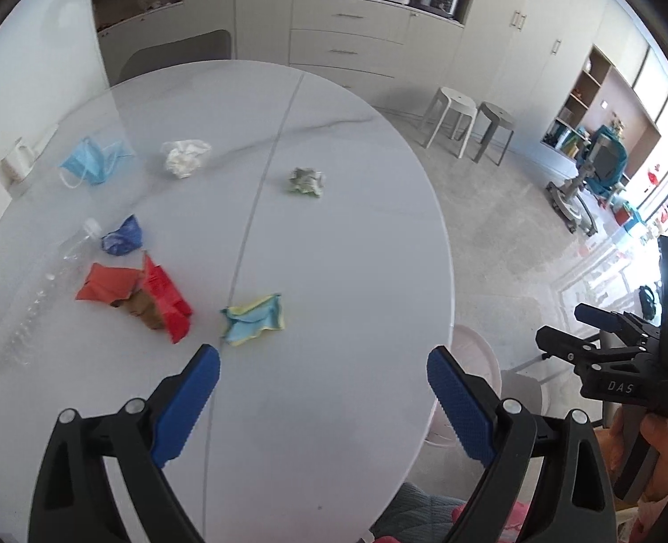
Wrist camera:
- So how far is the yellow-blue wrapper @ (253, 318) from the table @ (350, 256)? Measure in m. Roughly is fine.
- They're about 0.13 m apart.
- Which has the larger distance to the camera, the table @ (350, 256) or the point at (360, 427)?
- The table @ (350, 256) is the more distant one.
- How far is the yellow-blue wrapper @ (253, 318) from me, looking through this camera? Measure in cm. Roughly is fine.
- Estimated at 23 cm.
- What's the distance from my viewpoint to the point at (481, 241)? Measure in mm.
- Somewhere near 1385 mm.
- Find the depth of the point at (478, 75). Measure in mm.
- It's 1479 mm away.
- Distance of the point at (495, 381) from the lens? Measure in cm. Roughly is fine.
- The depth is 48 cm.
